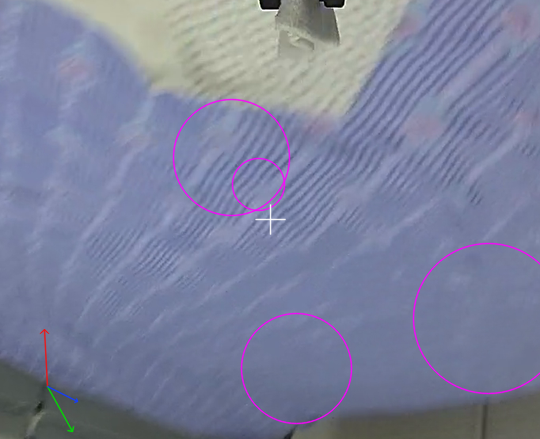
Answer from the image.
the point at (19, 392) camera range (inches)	56
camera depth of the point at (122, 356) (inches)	42
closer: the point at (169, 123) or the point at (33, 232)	point at (169, 123)
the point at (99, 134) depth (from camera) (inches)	13
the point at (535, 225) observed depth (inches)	13
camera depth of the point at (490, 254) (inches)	14
